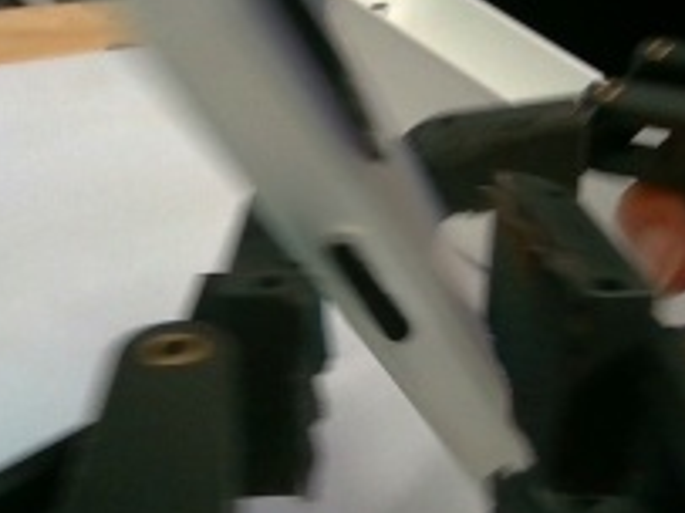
Question: What's the depth to pixel (490, 393), in inches?
Answer: around 3.8 inches

Question: What's the depth to pixel (649, 413), in inches?
Answer: around 2.9 inches

Question: What's the depth to pixel (582, 362), in inches?
Answer: around 3.0 inches

Question: What's the depth to pixel (167, 207), in inches?
Answer: around 14.5 inches

Question: What's the depth to pixel (551, 416), in inches?
Answer: around 3.2 inches

